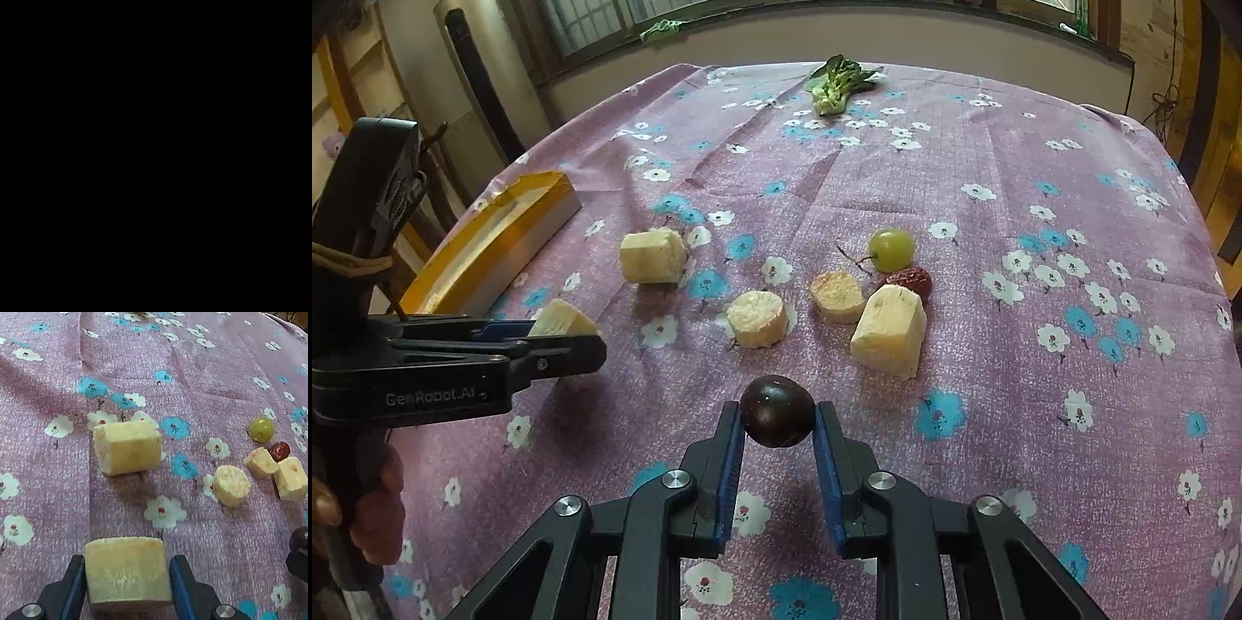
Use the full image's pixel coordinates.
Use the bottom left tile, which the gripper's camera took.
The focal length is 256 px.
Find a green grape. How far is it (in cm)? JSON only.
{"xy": [261, 428], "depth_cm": 20.6}
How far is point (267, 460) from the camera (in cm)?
18.9
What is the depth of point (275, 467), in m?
0.19
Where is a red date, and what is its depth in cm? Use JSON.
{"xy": [280, 450], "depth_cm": 19.9}
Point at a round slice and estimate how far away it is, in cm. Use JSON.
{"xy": [231, 485], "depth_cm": 17.3}
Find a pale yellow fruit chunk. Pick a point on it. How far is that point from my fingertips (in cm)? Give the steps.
Where the fingertips would meet: at (126, 563), depth ≈ 13.1 cm
Pale yellow fruit chunk: at (126, 571), depth ≈ 9.8 cm
Forward = object depth - fingertip depth = 9.8 - 13.1 = -3.3 cm
Right of the fingertips ≈ 0.0 cm
Down from the fingertips ≈ -0.5 cm
Total distance = √(forward² + right² + down²) = √((-3.3)² + 0.0² + (-0.5)²) = 3.3 cm
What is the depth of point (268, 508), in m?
0.18
